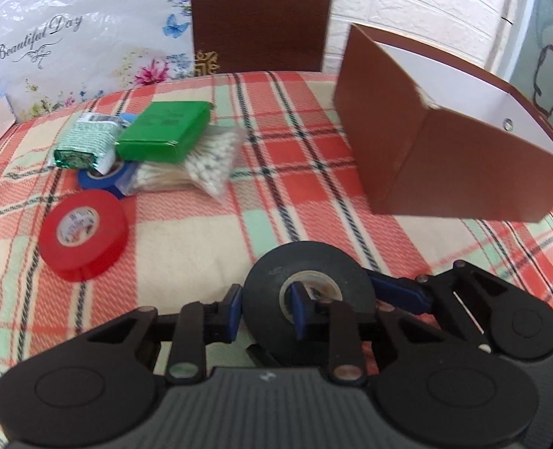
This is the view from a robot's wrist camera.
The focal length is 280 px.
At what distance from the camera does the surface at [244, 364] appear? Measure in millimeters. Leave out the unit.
136

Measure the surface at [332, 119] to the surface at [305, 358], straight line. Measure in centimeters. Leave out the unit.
26.2

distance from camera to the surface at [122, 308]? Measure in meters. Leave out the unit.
0.149

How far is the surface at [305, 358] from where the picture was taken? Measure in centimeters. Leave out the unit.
13.0

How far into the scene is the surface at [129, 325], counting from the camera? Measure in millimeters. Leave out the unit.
80

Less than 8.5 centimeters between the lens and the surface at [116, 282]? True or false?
False

